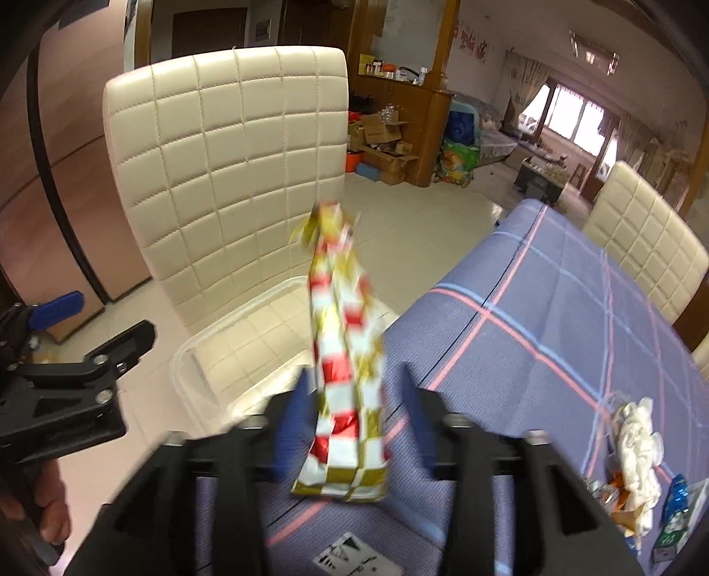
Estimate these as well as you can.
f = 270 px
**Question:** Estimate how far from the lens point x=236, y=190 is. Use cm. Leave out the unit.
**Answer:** 35.8

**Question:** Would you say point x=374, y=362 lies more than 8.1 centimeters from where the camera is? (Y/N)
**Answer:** Y

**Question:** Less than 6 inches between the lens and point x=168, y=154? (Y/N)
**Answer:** N

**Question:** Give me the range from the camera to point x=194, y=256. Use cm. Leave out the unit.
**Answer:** 36.2

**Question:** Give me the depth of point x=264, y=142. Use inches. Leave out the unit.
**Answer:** 13.4

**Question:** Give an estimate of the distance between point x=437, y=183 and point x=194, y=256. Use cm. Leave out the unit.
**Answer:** 234.8

